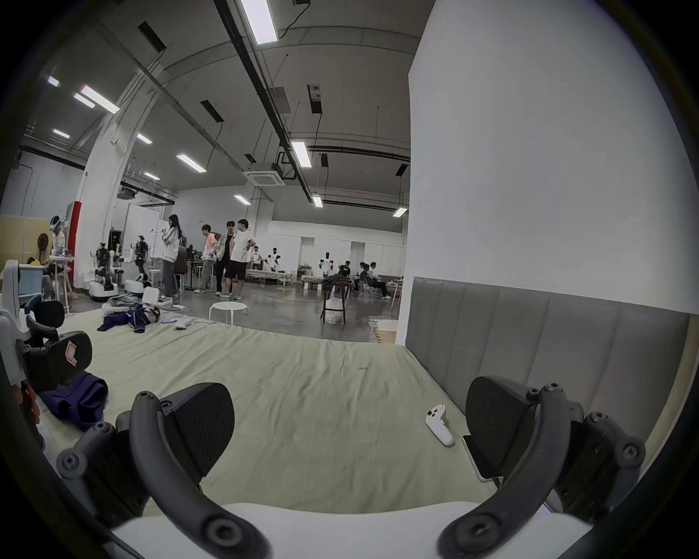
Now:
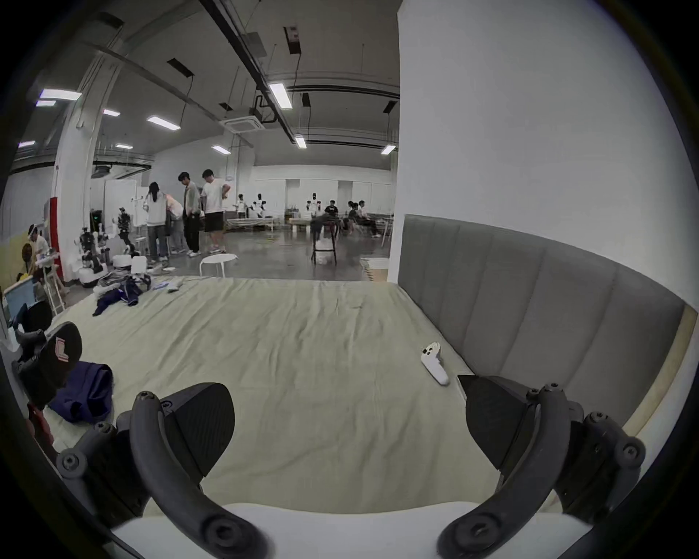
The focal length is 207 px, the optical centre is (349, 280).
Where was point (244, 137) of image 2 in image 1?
[265, 190]
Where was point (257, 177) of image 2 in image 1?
[274, 231]
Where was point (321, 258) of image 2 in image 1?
[330, 317]
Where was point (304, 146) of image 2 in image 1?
[320, 206]
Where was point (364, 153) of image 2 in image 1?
[377, 215]
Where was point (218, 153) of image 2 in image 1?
[239, 202]
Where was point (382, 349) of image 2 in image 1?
[386, 411]
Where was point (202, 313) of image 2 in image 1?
[207, 356]
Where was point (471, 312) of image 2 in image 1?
[478, 372]
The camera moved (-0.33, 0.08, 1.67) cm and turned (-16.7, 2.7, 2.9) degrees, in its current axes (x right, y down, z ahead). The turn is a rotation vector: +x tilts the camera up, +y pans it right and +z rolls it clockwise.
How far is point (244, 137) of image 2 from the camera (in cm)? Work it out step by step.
In image 1: (265, 190)
Lens distortion: too large to triangulate
Depth by eye ≈ 593.7 cm
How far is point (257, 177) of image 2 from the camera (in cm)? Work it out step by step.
In image 1: (274, 231)
Lens distortion: too large to triangulate
Depth by eye ≈ 639.9 cm
